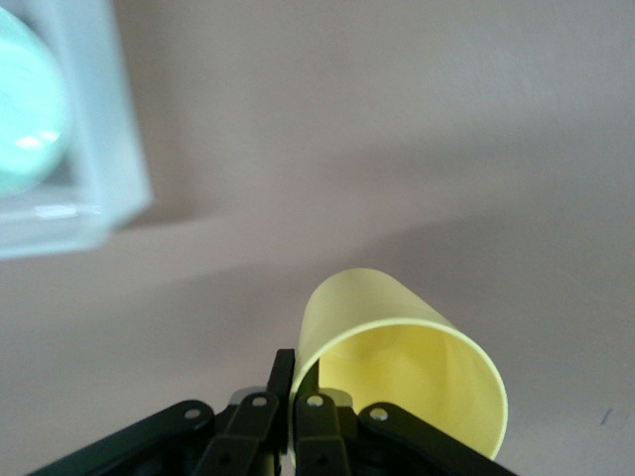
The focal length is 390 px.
Operator: Please report the distance between the lens and the small yellow plastic cup at (403, 373). Report lengths in cm.
Robot: 20.2 cm from the camera.
Operator: how about the spot at (261, 410), is it farther than 5.8 cm from the camera
Robot: yes
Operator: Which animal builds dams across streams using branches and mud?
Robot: The beaver
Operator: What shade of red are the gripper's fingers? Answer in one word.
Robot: Black
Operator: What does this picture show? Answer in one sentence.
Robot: A black gripper holds a yellow cup above a plain pale surface, with a clear container holding something mint green at the upper left.
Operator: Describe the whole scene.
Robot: A black gripper at the bottom of the view is holding a pale yellow cup by its rim, with the open end facing the camera. In the upper left, part of a clear container with a round mint-green object in it is visible. The surface behind them is plain, light and greyish, with soft shadows.
Operator: What depth would a depth sensor at the camera report for the spot at (94, 81) in cm?
Robot: It's about 24.5 cm away.
Operator: what is distance of the spot at (132, 141) to the camera
Report lengths in cm.
Robot: The spot at (132, 141) sits about 28.6 cm away.
